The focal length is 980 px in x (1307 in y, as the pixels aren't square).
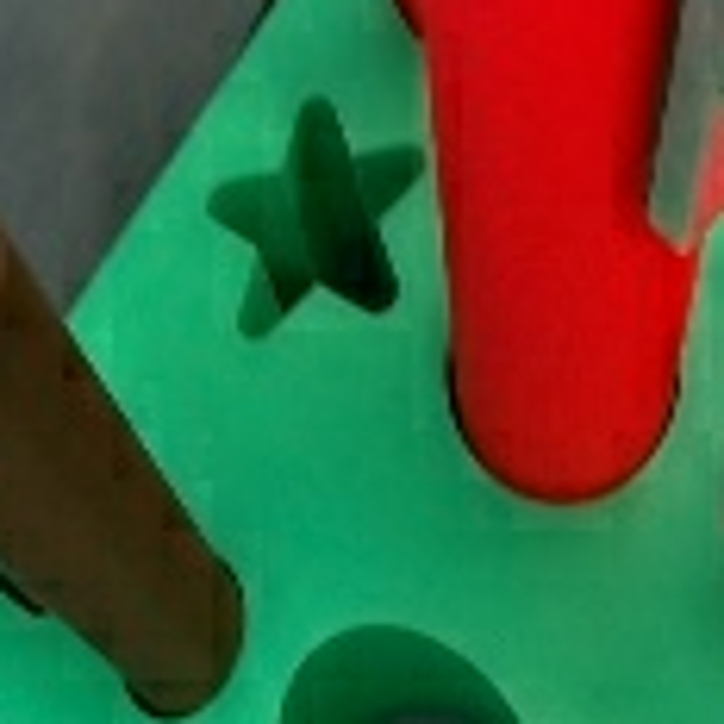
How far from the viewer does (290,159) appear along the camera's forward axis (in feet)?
0.853

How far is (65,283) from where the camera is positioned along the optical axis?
0.299 m

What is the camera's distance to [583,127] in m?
0.127

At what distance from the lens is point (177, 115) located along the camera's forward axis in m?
0.323

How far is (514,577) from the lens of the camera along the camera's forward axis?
0.665ft

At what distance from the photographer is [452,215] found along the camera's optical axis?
16.2 centimetres

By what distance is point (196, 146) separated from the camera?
0.263m

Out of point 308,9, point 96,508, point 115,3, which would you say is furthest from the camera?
point 115,3

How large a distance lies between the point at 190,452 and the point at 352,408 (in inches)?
1.47

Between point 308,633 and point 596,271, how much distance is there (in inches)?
3.57

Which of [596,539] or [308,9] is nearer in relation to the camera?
[596,539]

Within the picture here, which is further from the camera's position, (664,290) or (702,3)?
(664,290)

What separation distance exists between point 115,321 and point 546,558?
0.371 feet

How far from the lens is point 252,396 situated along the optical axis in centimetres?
23.1

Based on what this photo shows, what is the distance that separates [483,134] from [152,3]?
0.692ft

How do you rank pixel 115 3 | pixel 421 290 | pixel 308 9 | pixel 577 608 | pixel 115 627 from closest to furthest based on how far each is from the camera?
pixel 115 627 < pixel 577 608 < pixel 421 290 < pixel 308 9 < pixel 115 3

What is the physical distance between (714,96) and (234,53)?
0.248 meters

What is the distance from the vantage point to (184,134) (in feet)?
1.060

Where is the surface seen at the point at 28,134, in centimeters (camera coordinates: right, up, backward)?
(-9.7, 5.1, -29.6)

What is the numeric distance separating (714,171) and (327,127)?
157mm

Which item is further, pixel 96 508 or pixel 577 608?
pixel 577 608

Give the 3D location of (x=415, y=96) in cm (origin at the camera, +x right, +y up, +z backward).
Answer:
(1.4, 5.3, -25.5)

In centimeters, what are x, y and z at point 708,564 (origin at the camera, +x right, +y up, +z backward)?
(7.0, -3.1, -19.5)
